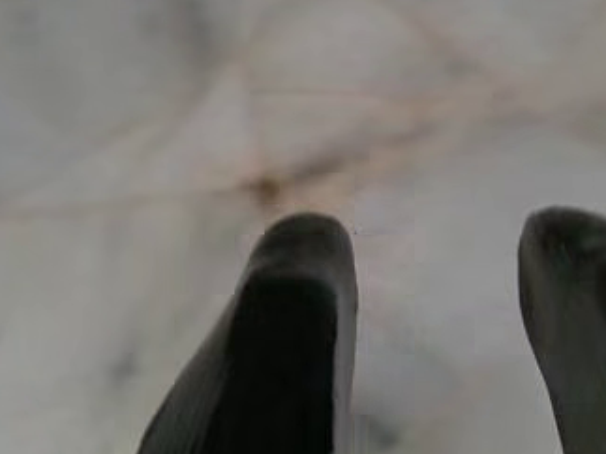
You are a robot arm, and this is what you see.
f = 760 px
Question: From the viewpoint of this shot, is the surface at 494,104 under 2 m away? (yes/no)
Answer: Yes

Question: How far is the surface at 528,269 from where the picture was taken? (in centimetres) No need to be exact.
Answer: About 10 cm.

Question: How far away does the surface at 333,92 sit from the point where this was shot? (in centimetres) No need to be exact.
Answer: 77 cm from the camera.

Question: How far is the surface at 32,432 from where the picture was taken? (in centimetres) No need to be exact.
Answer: Somewhere near 79 cm.

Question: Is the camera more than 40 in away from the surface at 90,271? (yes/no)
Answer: No

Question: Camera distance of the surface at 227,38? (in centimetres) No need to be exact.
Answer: I'd estimate 81 cm.

